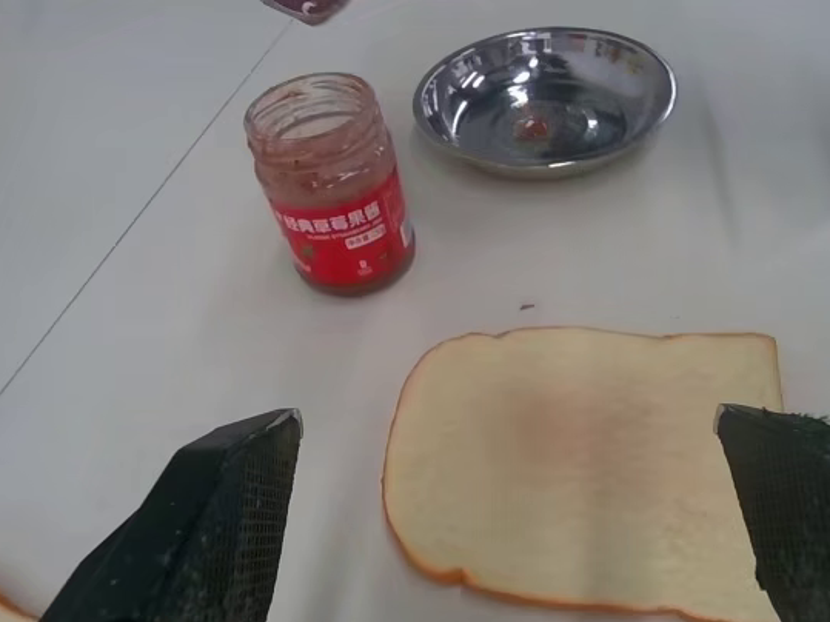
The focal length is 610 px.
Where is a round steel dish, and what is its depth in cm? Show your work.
Location: (538, 100)
Edge pixels: (415, 103), (673, 103)
Size in pixels = 673 - 415 = 258 px
Actual size ≈ 14.0 cm
Distance from the camera = focal length · actual size / size in pixels = 610 · 14.0 / 258 = 33.1 cm
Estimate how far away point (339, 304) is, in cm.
29.6
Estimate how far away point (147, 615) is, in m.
0.056
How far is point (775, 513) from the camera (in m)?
0.083
